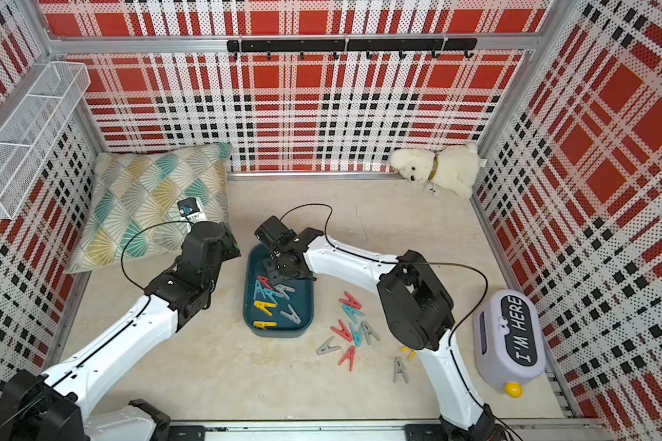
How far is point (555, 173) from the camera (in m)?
0.905
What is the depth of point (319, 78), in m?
1.022
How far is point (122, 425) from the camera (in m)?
0.568
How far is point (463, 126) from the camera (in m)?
1.140
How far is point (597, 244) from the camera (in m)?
0.786
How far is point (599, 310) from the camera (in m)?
0.787
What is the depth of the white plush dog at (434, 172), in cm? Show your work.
True size ≈ 14.3 cm
Edge pixels: (434, 150), (434, 195)
Size in pixels = 195 − 150 = 45 px
Focal length ≈ 380 px
Distance from the camera = focal length × true size / size in pixels = 380 × 14.3 / 45 = 120.8 cm
